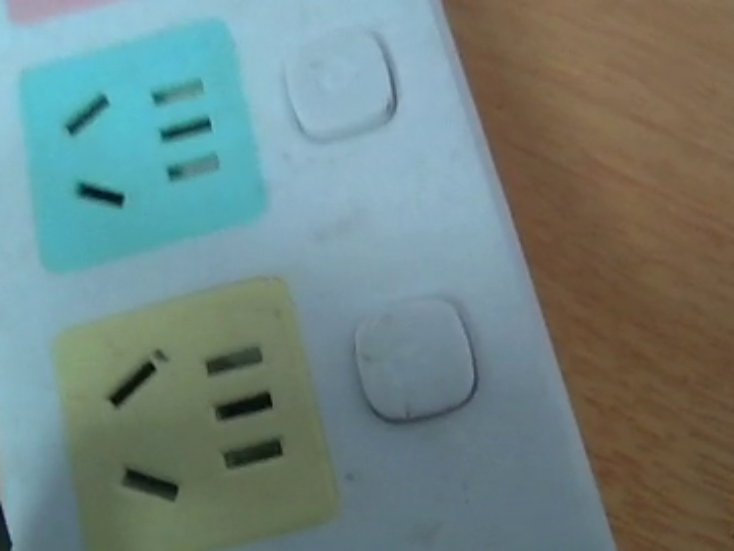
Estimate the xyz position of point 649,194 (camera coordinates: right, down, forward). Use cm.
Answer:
(5.0, -1.4, 14.1)

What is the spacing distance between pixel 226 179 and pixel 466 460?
51 millimetres

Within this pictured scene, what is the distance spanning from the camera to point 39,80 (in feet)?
0.40

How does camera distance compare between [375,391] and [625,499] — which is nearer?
[375,391]

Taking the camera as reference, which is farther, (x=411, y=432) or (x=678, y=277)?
(x=678, y=277)

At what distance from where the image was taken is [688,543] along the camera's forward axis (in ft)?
0.42

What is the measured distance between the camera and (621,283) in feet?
0.45

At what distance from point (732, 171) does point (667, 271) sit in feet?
0.07

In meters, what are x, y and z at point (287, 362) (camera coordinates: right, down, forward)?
(-0.011, 0.012, 0.108)

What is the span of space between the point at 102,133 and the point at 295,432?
5.3 centimetres

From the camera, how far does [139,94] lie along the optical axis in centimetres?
11.9

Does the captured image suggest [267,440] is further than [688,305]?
No

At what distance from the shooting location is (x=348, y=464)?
0.10 metres

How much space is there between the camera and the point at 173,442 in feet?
0.35

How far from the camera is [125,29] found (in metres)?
0.12

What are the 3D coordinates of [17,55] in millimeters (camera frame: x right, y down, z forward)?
(-55, -34, 123)

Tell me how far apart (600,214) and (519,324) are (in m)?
0.04

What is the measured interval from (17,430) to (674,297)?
10.5 centimetres

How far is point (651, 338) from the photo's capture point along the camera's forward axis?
0.14 m

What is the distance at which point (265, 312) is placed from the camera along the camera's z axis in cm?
11.0

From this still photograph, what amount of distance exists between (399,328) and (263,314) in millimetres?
19
